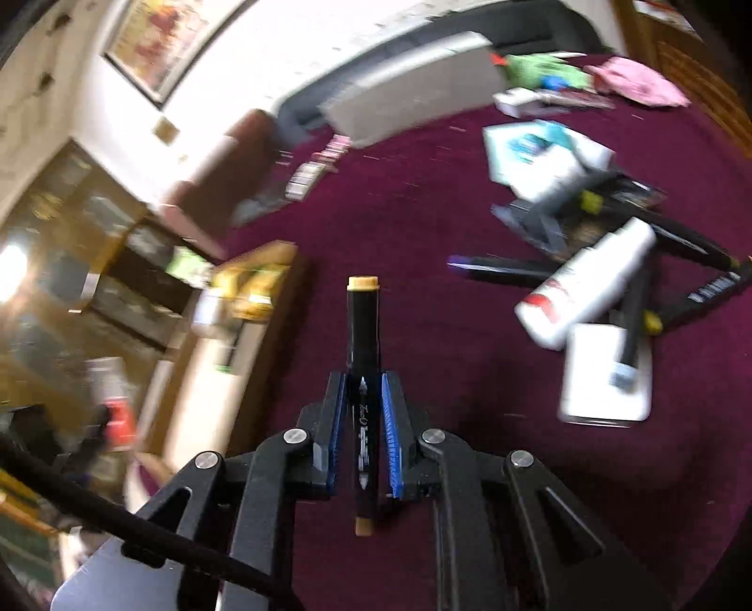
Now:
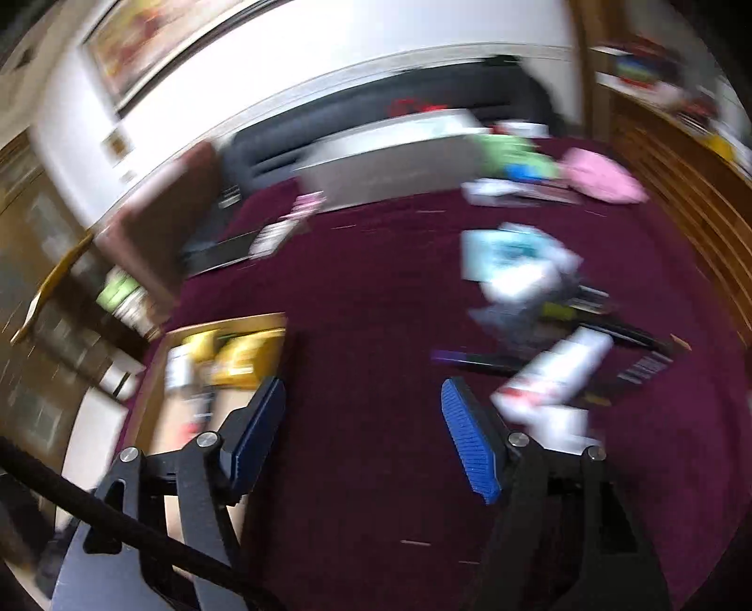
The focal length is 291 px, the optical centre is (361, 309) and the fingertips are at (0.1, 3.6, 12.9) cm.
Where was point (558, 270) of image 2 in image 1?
[577, 158]
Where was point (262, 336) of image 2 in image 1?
[277, 267]
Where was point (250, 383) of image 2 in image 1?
[268, 312]
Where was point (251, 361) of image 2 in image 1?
[268, 290]
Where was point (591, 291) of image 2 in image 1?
[634, 184]
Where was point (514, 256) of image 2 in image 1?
[535, 152]
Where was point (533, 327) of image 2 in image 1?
[574, 226]
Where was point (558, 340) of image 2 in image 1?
[599, 239]
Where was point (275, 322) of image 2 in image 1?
[289, 251]
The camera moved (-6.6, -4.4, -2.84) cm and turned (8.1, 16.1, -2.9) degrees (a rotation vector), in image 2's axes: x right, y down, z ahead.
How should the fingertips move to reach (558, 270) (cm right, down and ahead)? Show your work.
In image 1: (577, 158)
Lens distortion: too large to triangulate
Estimated depth: about 25.2 cm
Right of the camera: about 20.6 cm
Down from the camera: about -4.0 cm
Offset = (right, down, depth) - fingertips = (20.6, -4.0, 25.2) - (0.1, 3.6, 12.9) = (20.5, -7.6, 12.3) cm
If I closed now, would that point be between the fingertips? no
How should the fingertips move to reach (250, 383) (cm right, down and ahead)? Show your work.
In image 1: (268, 312)
Lens distortion: small
Corrected for the turn = (268, 312) rotated by (-8.1, -16.1, 2.9) degrees = (163, 349)
Shift in x = 163 - 250 = -87 px
Pixels from centre = 163 - 361 = -198 px
Depth = (focal length * move right - pixels from centre * move ahead) / shift = (291 * (-6.6) - (-198) * (-2.84)) / (-87) = (-1920.6 - 562.32) / (-87) = -2482.92 / (-87) = 28.5 cm
Right of the camera: about -11.8 cm
Down from the camera: about 7.9 cm
Offset = (right, down, depth) - fingertips = (-11.8, 7.9, 28.5) - (0.1, 3.6, 12.9) = (-11.9, 4.3, 15.6) cm
If I closed now, would that point be between the fingertips? no
